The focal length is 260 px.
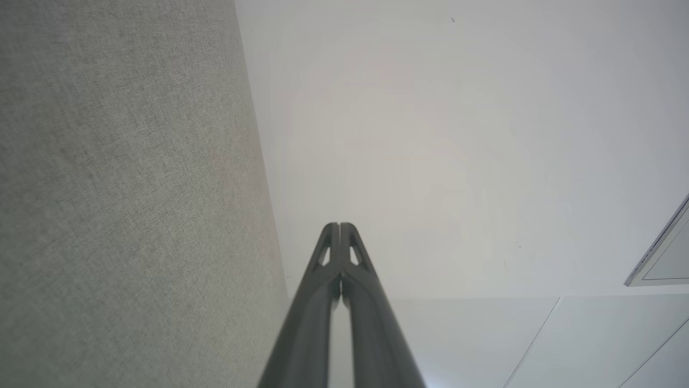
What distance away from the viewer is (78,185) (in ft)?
0.39

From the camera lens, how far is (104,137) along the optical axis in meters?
0.13

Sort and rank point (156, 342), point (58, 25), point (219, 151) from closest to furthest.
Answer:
point (58, 25)
point (156, 342)
point (219, 151)

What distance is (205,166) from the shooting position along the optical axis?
211mm

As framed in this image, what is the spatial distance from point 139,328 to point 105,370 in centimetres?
2.4

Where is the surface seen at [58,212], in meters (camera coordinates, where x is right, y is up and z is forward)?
(-0.125, -0.012, 0.110)

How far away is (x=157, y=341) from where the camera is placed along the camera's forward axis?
15.8 centimetres

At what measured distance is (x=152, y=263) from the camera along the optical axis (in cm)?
15.6

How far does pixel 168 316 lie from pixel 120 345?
3.2cm

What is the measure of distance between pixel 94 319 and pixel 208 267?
0.09m

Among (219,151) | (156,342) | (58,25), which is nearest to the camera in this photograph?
(58,25)

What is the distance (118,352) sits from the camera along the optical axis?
0.13 meters

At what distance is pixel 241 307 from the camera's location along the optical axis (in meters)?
0.26

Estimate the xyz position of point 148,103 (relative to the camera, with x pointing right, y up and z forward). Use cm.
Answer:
(-11.8, 5.0, 15.7)

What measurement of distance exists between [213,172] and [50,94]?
12.1cm

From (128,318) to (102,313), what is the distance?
0.02 meters

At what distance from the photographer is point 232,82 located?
0.26 m

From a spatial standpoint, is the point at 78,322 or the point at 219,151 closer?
the point at 78,322

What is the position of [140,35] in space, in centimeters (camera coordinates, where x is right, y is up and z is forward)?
(-12.0, 8.9, 15.1)

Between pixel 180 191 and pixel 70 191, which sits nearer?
pixel 70 191

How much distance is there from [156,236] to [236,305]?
0.12 meters

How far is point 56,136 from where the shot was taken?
0.357ft

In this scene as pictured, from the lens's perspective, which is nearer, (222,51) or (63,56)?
(63,56)
